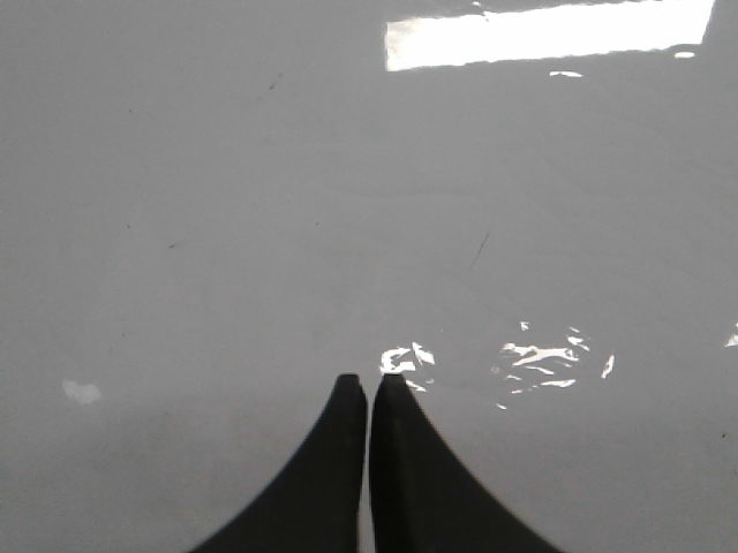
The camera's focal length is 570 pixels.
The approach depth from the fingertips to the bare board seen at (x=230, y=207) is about one hundred fifteen millimetres.
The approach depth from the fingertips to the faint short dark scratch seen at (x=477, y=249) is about one hundred five millimetres.
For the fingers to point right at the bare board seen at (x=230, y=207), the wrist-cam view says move up.
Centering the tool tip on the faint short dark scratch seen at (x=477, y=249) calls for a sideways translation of forty-three millimetres to the right.
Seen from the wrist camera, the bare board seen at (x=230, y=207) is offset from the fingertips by fifty-two millimetres to the left.
